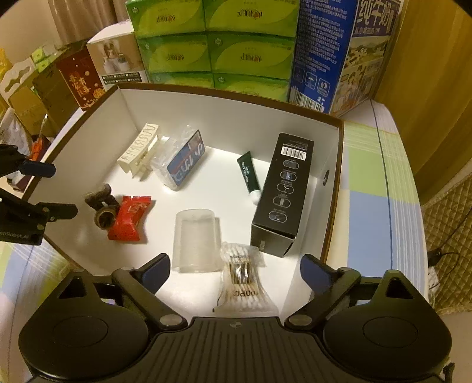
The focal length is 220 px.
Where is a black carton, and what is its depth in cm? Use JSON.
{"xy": [276, 221], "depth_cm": 20.3}
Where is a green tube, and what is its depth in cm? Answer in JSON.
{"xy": [244, 161], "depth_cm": 31.9}
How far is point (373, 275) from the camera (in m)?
0.24
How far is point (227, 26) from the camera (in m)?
0.25
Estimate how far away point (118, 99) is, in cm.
30.0
